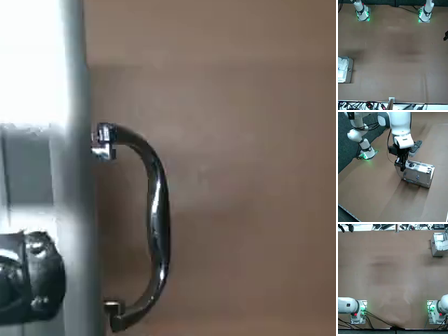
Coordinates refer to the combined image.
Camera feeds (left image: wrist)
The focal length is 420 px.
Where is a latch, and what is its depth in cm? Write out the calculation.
Location: (21, 277)
Opposite edges: (18, 232), (27, 322)
Apparent size = √((27 - 18)² + (322 - 232)²) = 90 px
True size ≈ 3.2 cm
Distance = focal length · true size / apparent size = 420 · 3.2 / 90 = 14.9 cm
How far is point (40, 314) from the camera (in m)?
0.148
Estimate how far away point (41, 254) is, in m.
0.145
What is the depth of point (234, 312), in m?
0.461
